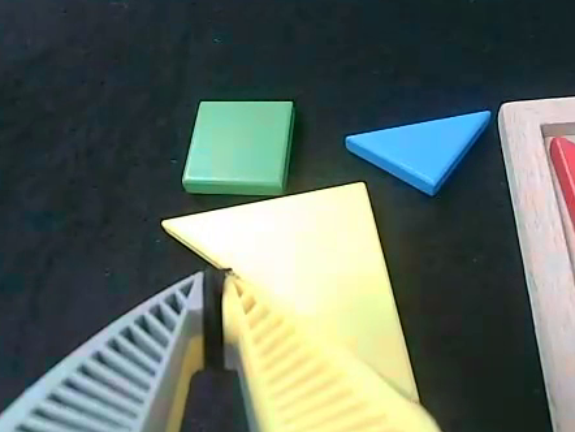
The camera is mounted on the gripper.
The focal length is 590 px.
- the surface at (93, 208) or the surface at (494, 270) farther away: The surface at (93, 208)
- depth to the large yellow triangle located at (319, 255): 0.18 metres
- the surface at (558, 336) camera depth: 0.16 metres
- the surface at (475, 406) / the large yellow triangle located at (319, 255) distance: 0.06 metres
- direct distance the surface at (7, 13)–the surface at (93, 208): 0.12 metres
- the surface at (0, 130) range from camera: 0.22 metres
- sensor-to-surface at (310, 152) distance: 0.20 metres
